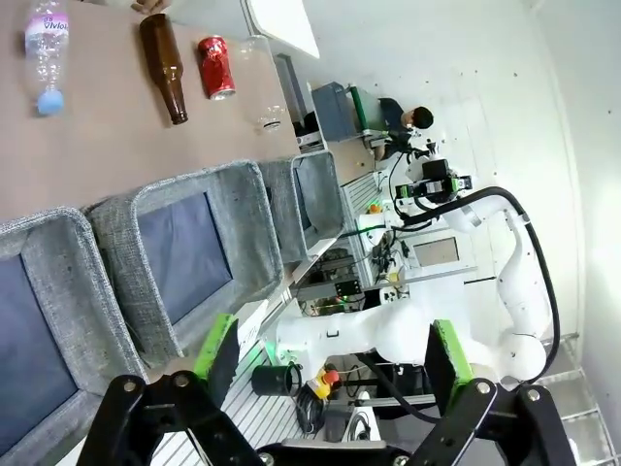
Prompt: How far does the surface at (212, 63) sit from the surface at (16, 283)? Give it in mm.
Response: 525 mm.

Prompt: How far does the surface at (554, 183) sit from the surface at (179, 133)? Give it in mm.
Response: 4150 mm.

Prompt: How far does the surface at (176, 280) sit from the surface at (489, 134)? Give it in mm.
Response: 3832 mm.

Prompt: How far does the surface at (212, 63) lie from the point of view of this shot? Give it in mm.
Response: 606 mm.

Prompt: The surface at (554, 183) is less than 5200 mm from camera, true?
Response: Yes.

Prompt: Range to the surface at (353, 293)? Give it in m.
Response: 2.456 m.

